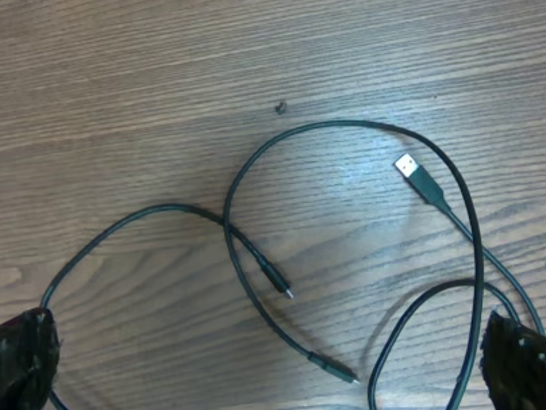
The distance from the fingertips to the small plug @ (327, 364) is 23.8 centimeters.
